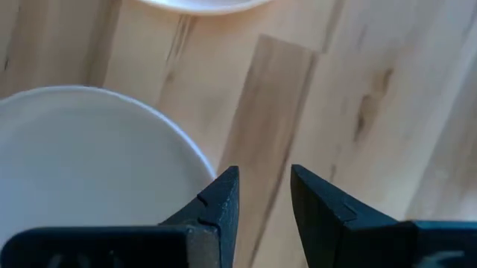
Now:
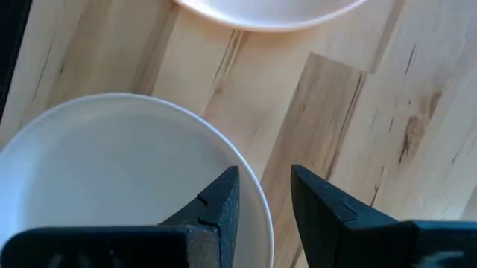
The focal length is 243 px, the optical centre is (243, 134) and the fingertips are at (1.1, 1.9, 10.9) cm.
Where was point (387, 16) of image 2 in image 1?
out of view
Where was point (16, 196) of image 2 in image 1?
out of view
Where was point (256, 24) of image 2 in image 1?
[204, 7]
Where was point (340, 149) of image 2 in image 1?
[296, 131]
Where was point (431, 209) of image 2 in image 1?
[387, 186]
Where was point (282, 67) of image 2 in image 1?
[232, 50]
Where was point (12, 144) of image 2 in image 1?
out of view
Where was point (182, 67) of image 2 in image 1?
[132, 55]
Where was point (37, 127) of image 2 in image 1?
out of view
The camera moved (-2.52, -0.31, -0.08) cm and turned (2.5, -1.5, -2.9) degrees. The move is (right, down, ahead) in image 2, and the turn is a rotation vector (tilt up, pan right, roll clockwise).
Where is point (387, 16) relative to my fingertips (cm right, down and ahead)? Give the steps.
In image 1: out of view, so can't triangulate
Depth by eye ~ 15.1 cm
Right of the camera ~ 9.1 cm
Down from the camera ~ -7.5 cm
Offset = (right, down, depth) - fingertips = (9.1, -7.5, 15.1) - (1.1, 1.9, 10.9) = (8.0, -9.4, 4.2) cm
Between the fingers? no
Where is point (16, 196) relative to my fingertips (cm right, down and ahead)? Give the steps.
In image 1: out of view, so can't triangulate
Depth by eye ~ 16.4 cm
Right of the camera ~ -15.5 cm
Down from the camera ~ 4.2 cm
Offset = (right, down, depth) - fingertips = (-15.5, 4.2, 16.4) - (1.1, 1.9, 10.9) = (-16.6, 2.3, 5.5) cm
Between the fingers? no
